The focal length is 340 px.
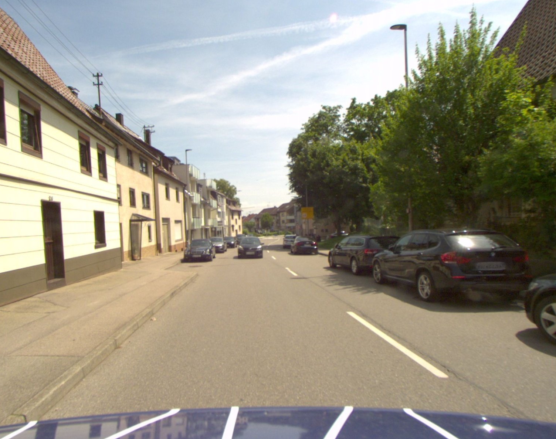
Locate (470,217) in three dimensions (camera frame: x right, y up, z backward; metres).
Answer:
(6.67, 0.02, -13.01)

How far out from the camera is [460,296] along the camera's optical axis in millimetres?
6699

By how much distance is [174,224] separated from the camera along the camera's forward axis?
93.7 ft

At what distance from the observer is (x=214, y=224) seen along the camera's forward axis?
47.1 metres

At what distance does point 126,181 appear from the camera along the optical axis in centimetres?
1780

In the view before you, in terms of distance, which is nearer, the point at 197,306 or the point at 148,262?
the point at 197,306

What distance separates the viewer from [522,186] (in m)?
8.60

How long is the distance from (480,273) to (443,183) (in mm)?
5480

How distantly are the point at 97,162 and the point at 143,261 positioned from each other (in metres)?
8.18

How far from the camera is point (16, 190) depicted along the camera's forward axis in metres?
6.68

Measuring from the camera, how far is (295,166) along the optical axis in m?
48.8

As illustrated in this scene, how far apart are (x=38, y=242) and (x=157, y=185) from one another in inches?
706

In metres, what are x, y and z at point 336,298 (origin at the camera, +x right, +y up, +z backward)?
(1.45, -2.06, -8.93)

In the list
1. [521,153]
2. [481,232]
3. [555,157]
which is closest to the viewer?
[555,157]

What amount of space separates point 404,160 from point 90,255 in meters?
12.3

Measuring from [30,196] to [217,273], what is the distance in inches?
341

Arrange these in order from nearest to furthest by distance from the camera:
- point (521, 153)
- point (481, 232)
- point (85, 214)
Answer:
point (521, 153) → point (85, 214) → point (481, 232)

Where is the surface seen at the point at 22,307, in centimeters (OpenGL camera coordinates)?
(-548, -188, -643)

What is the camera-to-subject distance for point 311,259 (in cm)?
2296

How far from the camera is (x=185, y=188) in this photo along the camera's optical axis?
33.2m

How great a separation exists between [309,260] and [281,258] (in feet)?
8.96

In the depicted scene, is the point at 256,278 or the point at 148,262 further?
the point at 148,262

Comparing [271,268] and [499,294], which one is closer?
[499,294]
